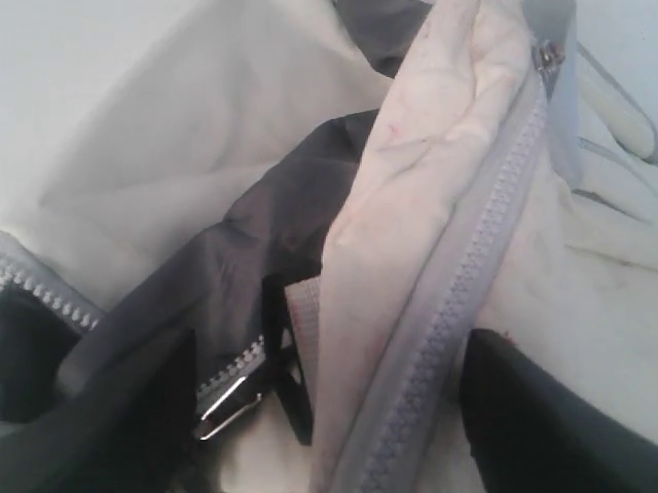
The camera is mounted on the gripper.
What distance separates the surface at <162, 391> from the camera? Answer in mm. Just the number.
96
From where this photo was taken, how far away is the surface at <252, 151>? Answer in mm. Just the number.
249
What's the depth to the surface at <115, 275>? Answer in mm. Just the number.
191
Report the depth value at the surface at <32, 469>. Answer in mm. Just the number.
62
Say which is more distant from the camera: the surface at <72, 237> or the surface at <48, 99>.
surface at <48, 99>
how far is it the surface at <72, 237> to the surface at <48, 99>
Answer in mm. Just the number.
76
